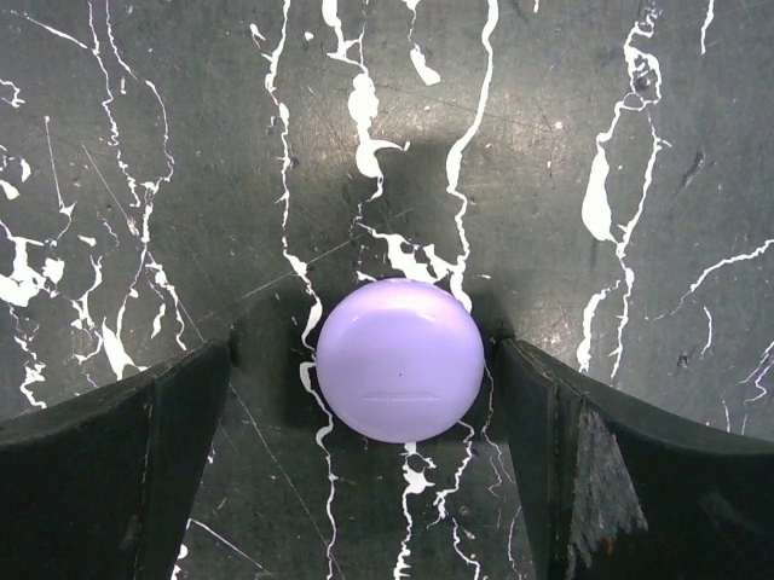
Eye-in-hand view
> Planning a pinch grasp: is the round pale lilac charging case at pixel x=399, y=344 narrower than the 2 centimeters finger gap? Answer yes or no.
no
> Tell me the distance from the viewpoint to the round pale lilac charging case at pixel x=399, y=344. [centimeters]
13.1 centimeters
